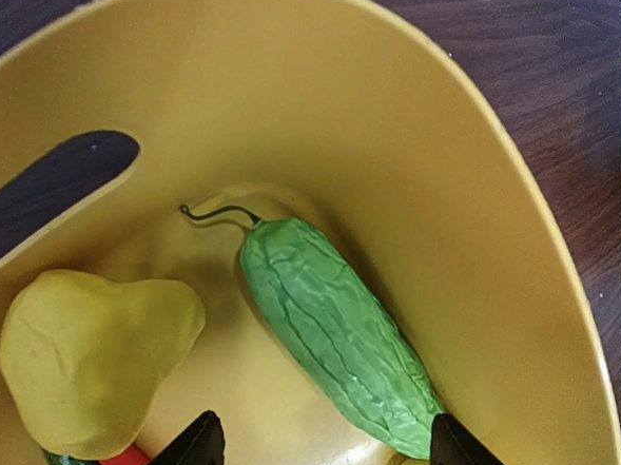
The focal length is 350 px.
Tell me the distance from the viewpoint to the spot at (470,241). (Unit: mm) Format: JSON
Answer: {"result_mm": 72}
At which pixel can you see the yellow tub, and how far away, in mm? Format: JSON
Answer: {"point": [346, 113], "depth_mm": 79}
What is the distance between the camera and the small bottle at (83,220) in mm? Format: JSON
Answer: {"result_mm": null}
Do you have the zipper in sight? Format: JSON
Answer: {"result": false}
